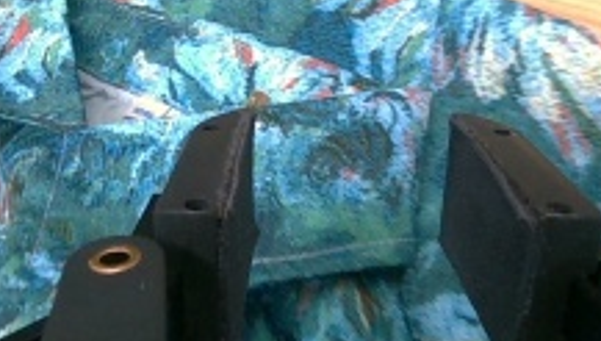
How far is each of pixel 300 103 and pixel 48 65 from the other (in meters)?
0.082

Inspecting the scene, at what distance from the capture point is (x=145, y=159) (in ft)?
0.524

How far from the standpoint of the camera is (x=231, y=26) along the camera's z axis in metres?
0.192

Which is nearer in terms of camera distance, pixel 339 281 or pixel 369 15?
pixel 339 281

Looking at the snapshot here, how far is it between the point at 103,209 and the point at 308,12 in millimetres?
83

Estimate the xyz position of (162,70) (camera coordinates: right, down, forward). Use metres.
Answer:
(-0.043, -0.031, 0.185)

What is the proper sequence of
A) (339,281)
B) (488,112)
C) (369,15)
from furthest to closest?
(369,15) → (488,112) → (339,281)

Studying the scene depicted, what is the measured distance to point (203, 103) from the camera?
6.89 inches

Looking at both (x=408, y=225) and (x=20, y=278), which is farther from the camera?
(x=20, y=278)

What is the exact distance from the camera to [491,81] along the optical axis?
0.154m

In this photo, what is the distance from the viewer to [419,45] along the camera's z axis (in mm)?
168

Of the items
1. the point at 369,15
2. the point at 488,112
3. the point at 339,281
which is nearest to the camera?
the point at 339,281

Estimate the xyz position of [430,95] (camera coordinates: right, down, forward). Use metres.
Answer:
(0.035, -0.020, 0.162)

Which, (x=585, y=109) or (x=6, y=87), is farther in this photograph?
(x=6, y=87)

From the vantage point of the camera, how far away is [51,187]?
6.37 inches

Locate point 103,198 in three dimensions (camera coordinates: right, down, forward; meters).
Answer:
(-0.051, 0.007, 0.158)

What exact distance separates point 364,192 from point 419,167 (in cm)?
1.9

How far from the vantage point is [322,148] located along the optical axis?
0.143 m

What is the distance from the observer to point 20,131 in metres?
0.169

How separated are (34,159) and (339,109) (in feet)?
0.278

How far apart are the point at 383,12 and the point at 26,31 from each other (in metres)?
0.113

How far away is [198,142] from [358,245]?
0.175 feet

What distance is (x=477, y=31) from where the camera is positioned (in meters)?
0.158
